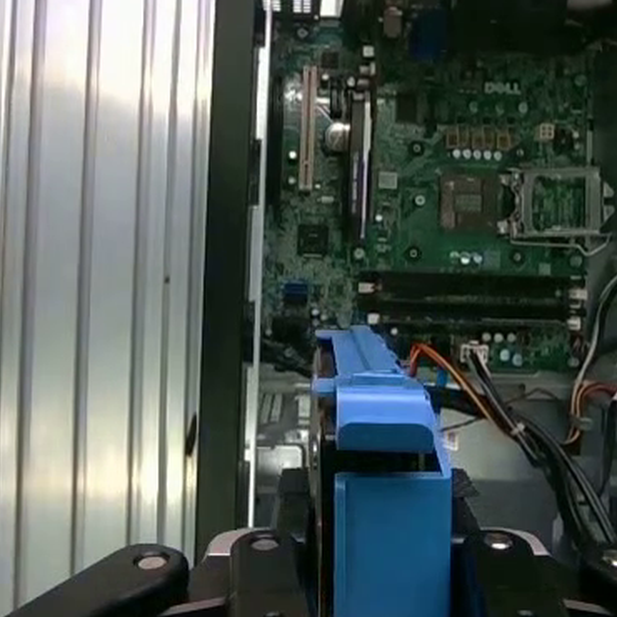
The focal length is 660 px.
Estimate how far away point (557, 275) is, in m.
0.468
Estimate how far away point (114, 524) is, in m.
0.474
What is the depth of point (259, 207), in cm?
31.5
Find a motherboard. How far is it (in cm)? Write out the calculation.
Position in the image: (436, 185)
Edges: (409, 346), (446, 57)
Apparent size = sqrt((446 - 409)^2 + (346 - 57)^2) = 291 px
Actual size ≈ 20.8 cm
Depth = focal length * actual size / apparent size = 660 * 20.8 / 291 = 47.2 cm
